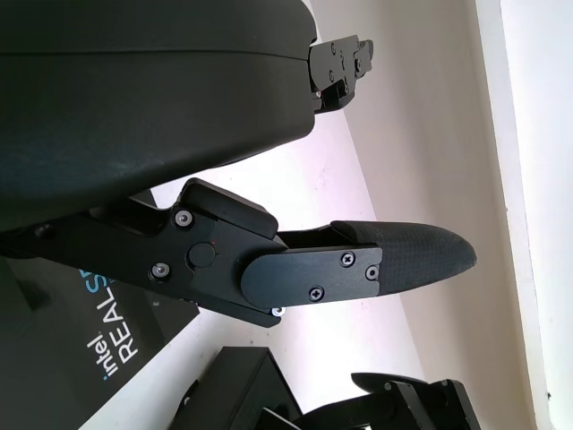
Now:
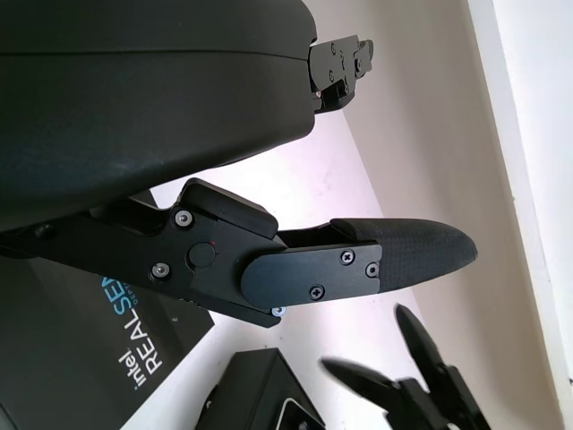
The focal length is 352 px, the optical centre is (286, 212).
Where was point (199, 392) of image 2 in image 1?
[177, 387]
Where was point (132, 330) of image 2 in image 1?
[105, 311]
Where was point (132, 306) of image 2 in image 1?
[107, 285]
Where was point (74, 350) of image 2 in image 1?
[36, 330]
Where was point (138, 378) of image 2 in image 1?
[108, 367]
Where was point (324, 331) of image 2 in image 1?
[311, 330]
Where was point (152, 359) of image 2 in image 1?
[127, 346]
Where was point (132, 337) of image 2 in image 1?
[106, 319]
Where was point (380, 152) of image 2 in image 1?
[375, 153]
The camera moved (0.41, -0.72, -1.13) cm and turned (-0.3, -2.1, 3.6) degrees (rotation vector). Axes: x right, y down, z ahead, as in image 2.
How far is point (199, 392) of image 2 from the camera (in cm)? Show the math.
In image 1: (177, 387)
Lens distortion: small
Without the rotation = (177, 387) rotated by (0.3, 2.1, -3.6) degrees = (202, 389)
Parallax in x = 202 - 199 = 3 px, too small to triangulate
Depth by eye ≈ 16.3 cm
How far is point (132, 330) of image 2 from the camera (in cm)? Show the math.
In image 1: (105, 311)
Lens distortion: small
Without the rotation = (105, 311) rotated by (0.3, 2.1, -3.6) degrees = (128, 318)
Parallax in y = 318 - 330 = -12 px
Pixels from centre = 318 - 212 = 106 px
Depth = (focal length · move down - pixels from centre · move ahead) / parallax = (352 · (-0.72) - 106 · (-1.13)) / (-12) = (-253.44 - (-119.78)) / (-12) = -133.66 / (-12) = 11.1 cm
